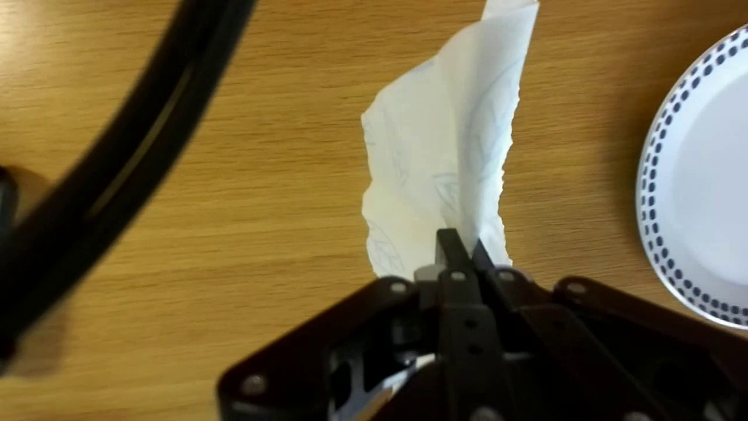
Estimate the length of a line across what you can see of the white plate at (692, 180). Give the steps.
Actual size ~ 20.1 cm
Opposite edges: (692, 64), (692, 309)
Size in pixels = 309 - 64 = 245 px
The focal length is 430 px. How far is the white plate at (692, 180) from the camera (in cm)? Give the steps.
Distance from the camera = focal length * actual size / size in pixels = 430 * 20.1 / 245 = 35.3 cm
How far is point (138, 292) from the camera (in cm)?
34.5
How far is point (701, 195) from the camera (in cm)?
36.4
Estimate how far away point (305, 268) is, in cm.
35.2
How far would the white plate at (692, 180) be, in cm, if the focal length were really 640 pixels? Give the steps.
Distance from the camera = focal length * actual size / size in pixels = 640 * 20.1 / 245 = 52.5 cm
